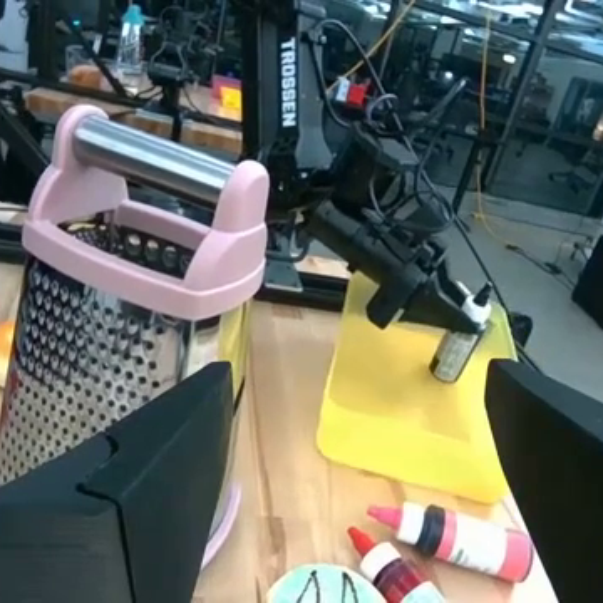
- I'm aiming for the yellow bin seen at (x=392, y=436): left or right from here? Tell me briefly.
- The yellow bin? right.
- Is 14 centimeters more than the distance from the fingertips to the white cap seen at (x=384, y=553)?
- no
- I need to line up with the bottle seen at (x=466, y=541). How far sideways? Give it in cm. Tell me briefly.
- Approximately 9.4 centimeters to the right.
- How far in front of the tool tip does the bottle seen at (x=466, y=541) sit along the approach axis, ignoring sideways offset? Give it in cm. Tell me briefly.
- Roughly 20.5 centimeters ahead of the tips.
